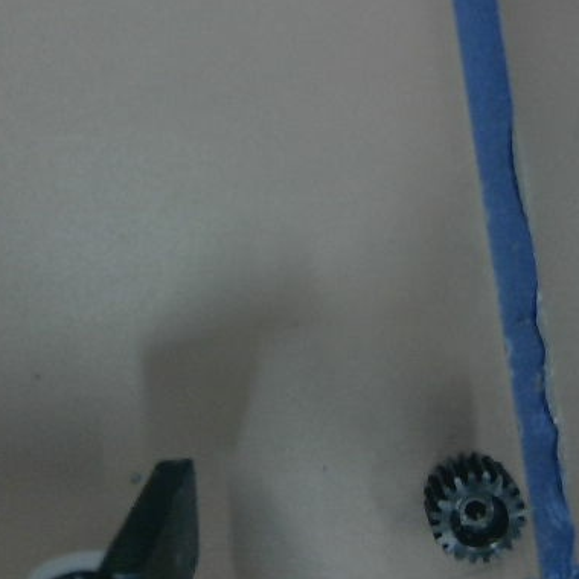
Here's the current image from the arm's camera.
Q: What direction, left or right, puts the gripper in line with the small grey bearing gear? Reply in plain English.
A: Right.
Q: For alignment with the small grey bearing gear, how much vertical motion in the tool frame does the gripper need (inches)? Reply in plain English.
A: 0.3 in down.
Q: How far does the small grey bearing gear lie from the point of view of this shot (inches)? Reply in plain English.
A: 6.4 in or so.
